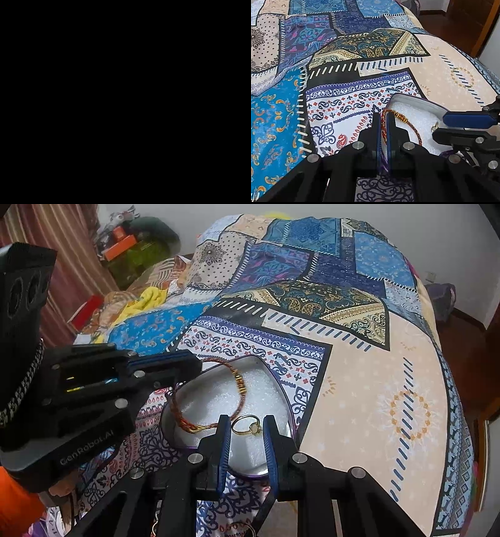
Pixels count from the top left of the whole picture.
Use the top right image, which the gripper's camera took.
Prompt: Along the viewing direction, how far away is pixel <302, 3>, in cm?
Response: 47.2 centimetres

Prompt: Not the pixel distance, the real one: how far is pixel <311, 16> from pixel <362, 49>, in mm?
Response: 354 millimetres

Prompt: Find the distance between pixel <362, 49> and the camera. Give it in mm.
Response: 244 millimetres

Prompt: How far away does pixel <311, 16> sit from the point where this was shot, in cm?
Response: 43.2 centimetres

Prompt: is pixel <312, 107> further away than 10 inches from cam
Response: Nope

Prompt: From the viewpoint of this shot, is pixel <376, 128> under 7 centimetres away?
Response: Nope

